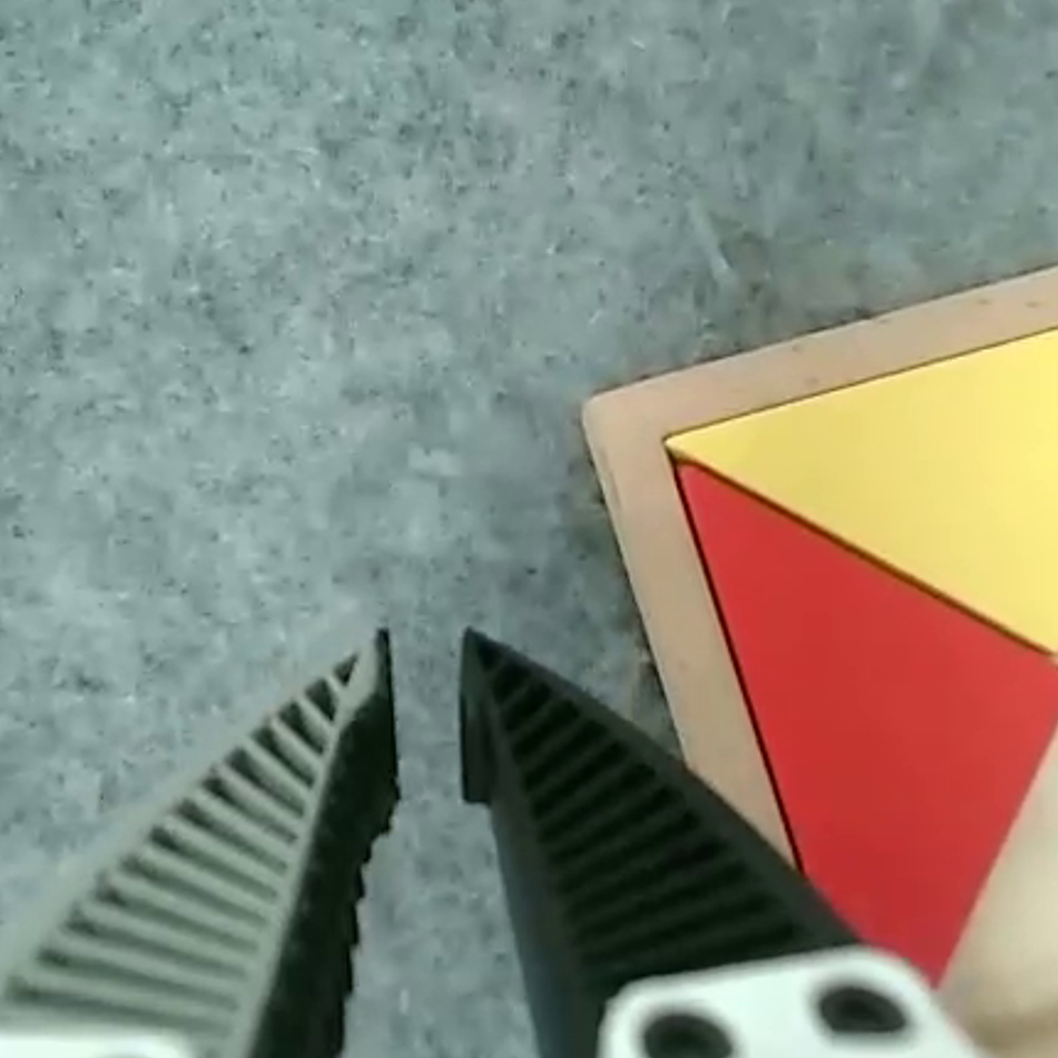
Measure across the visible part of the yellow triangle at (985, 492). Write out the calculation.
Real size ≈ 4.5 cm
Endpoints: (949, 361), (1026, 638)
Size in the image = √((1026 − 949)² + (638 − 361)²) = 288 px
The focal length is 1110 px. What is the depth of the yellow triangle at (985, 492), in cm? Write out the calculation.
Depth = focal length × real size ÷ size in the image = 1110 × 4.5 ÷ 288 = 17.3 cm
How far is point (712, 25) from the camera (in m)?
0.195
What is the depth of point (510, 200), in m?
0.189
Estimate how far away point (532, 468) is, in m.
0.180
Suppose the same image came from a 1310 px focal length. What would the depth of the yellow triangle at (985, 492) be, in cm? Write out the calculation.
Depth = focal length × real size ÷ size in the image = 1310 × 4.5 ÷ 288 = 20.5 cm
